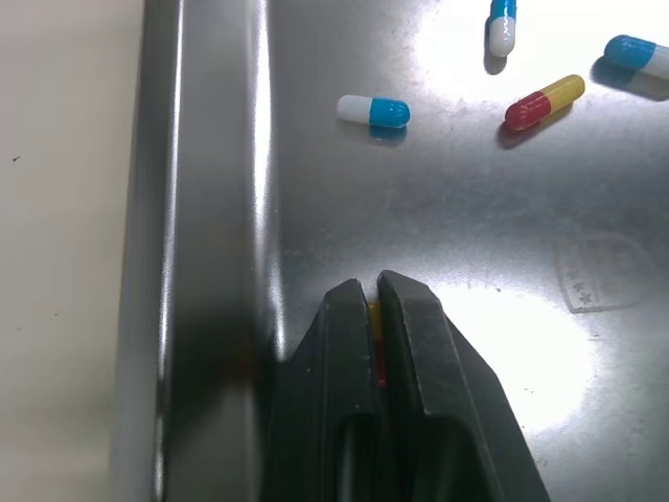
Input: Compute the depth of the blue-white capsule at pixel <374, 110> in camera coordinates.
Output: 11.2 cm.
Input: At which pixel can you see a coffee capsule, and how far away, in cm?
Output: I can't answer that: there isn't a coffee capsule in the photo.
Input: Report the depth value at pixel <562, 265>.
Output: 9.7 cm.
